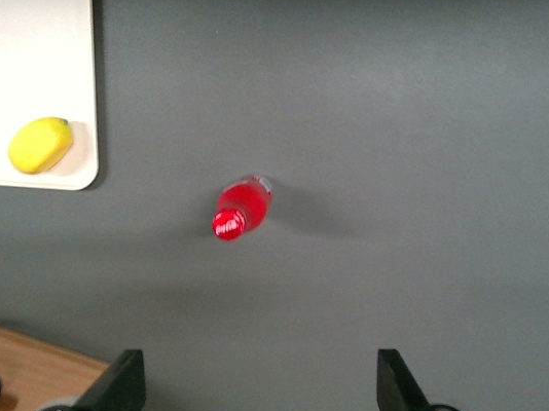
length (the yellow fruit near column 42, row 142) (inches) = 3.2
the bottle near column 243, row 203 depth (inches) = 14.5
